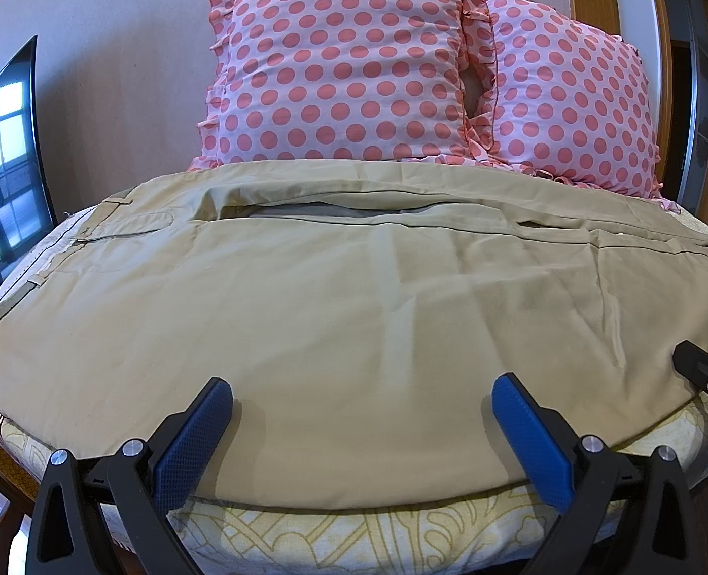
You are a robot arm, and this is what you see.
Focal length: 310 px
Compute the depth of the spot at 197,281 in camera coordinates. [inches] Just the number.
7.2

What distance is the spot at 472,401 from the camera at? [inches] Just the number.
4.3

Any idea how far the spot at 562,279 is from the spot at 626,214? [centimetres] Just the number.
26.4

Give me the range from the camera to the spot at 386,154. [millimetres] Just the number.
434

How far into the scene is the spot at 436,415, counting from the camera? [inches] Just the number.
4.1

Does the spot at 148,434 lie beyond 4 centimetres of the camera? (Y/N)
Y

